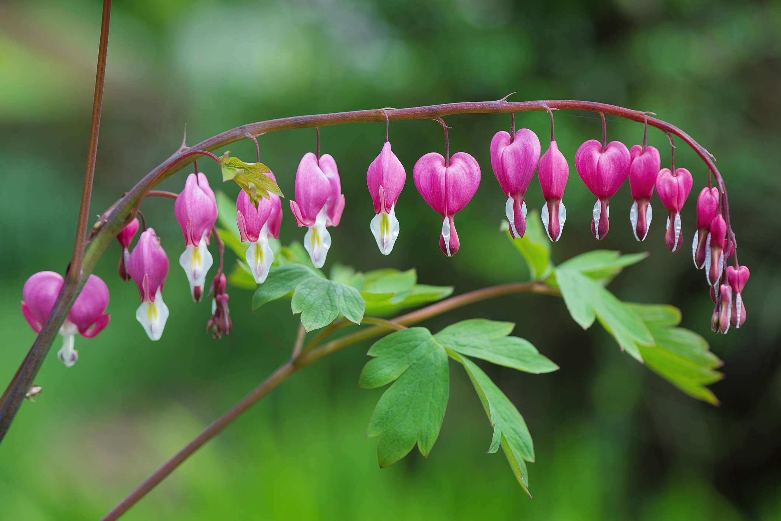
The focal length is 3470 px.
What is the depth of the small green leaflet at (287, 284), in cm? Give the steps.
Opposite edges: (251, 308), (316, 272)
Physical size ≈ 2.7 cm
Apparent size = √((316 − 251)² + (308 − 272)²) = 74 px
Distance = focal length × physical size ÷ apparent size = 3470 × 2.7 ÷ 74 = 126.6 cm
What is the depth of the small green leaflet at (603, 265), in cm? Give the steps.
Opposite edges: (546, 281), (647, 253)
Physical size ≈ 4.2 cm
Apparent size = √((647 − 546)² + (281 − 253)²) = 105 px
Distance = focal length × physical size ÷ apparent size = 3470 × 4.2 ÷ 105 = 138.8 cm
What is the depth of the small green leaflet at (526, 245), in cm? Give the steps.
Opposite edges: (526, 217), (549, 275)
Physical size ≈ 2.5 cm
Apparent size = √((549 − 526)² + (275 − 217)²) = 62 px
Distance = focal length × physical size ÷ apparent size = 3470 × 2.5 ÷ 62 = 139.9 cm
